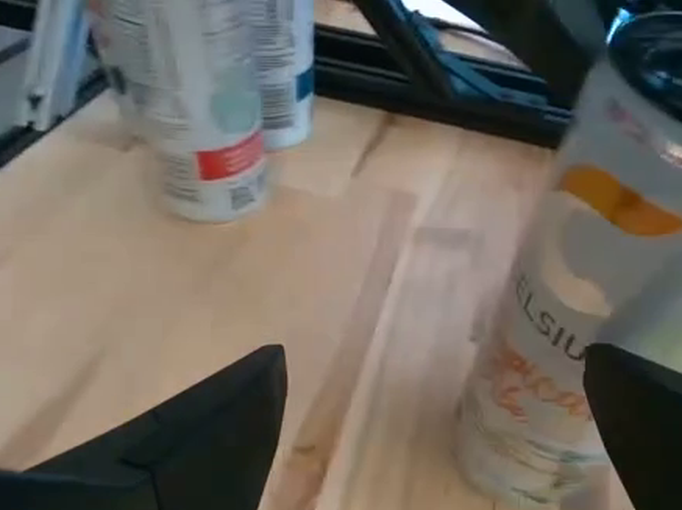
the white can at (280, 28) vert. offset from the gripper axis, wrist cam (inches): 3.3 up
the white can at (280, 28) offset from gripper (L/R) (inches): 2.7 to the left
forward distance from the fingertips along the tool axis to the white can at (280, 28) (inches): 7.3
